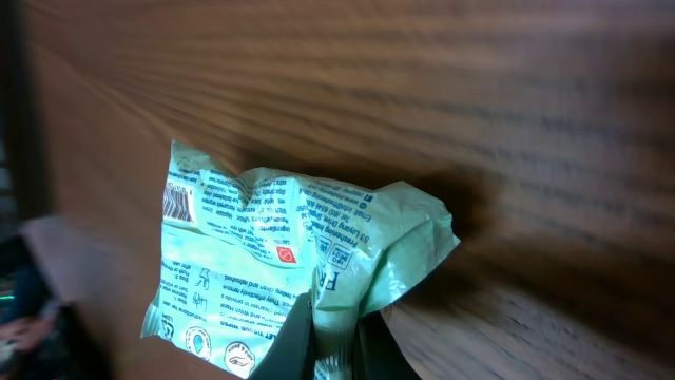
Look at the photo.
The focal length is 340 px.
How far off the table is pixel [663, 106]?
~0 mm.
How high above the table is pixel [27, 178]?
~22 mm.
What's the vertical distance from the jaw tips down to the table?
~33 mm.
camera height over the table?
~98 mm.
